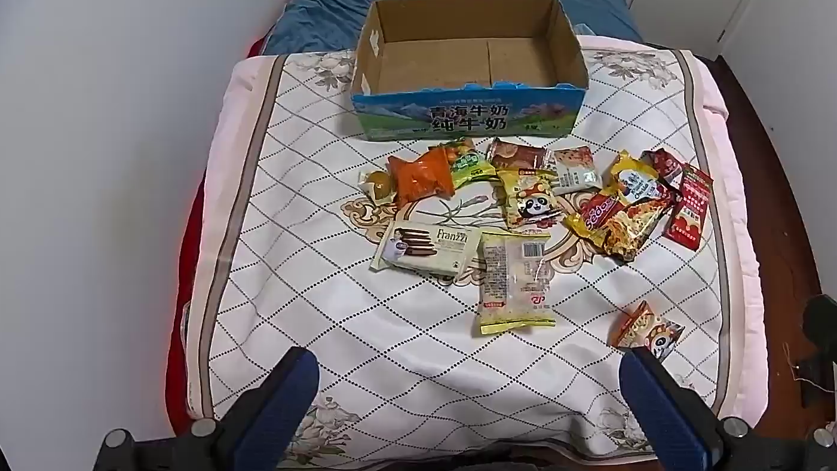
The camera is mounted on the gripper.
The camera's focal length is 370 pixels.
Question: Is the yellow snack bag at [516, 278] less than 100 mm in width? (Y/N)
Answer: Y.

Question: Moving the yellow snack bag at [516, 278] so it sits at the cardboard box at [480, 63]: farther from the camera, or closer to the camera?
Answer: Farther.

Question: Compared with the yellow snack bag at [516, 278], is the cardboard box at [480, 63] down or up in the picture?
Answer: Up.

